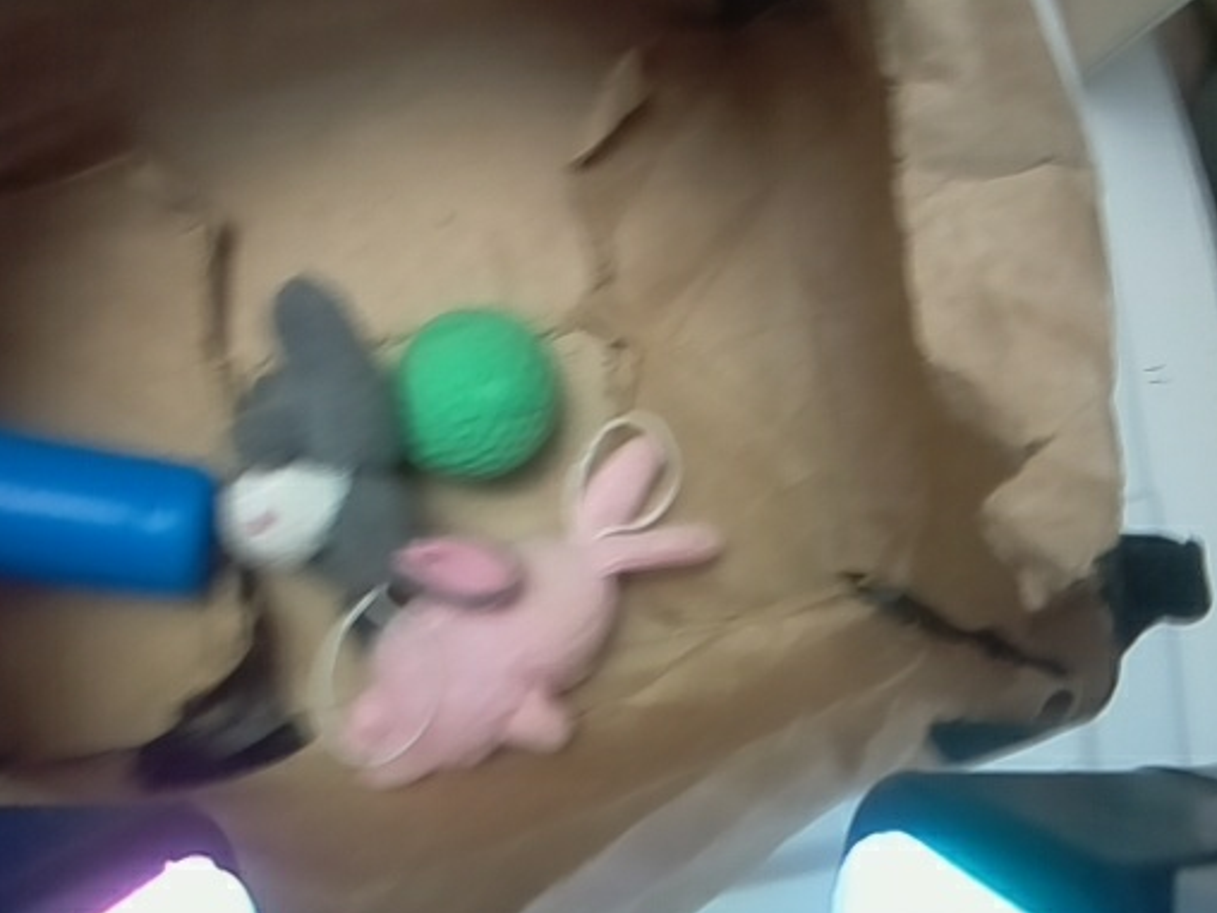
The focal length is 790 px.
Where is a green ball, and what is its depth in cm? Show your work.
Location: (475, 372)
Edges: (477, 310), (477, 478)
Size in the image = 478 - 310 = 168 px
Actual size ≈ 4.0 cm
Depth = focal length · actual size / size in the image = 790 · 4.0 / 168 = 18.8 cm
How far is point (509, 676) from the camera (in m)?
0.19
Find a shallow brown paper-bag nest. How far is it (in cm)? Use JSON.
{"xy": [796, 233], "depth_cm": 21.4}
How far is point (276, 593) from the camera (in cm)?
21.3
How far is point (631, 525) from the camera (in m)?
0.21
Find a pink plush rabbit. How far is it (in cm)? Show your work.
Location: (509, 624)
Edges: (345, 714), (715, 533)
Size in the image = √((715 - 345)² + (714 - 533)²) = 412 px
Actual size ≈ 10.6 cm
Depth = focal length · actual size / size in the image = 790 · 10.6 / 412 = 20.3 cm
